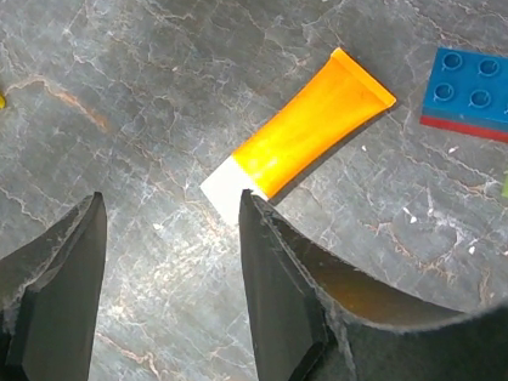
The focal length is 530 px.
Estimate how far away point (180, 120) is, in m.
0.350
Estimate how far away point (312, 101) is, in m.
0.302
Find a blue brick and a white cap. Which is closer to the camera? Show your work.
Blue brick: pixel (507, 95), depth: about 24.5 cm
White cap: pixel (227, 181), depth: about 30.9 cm
Depths: 24.5 < 30.9
Answer: blue brick
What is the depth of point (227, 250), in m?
0.319
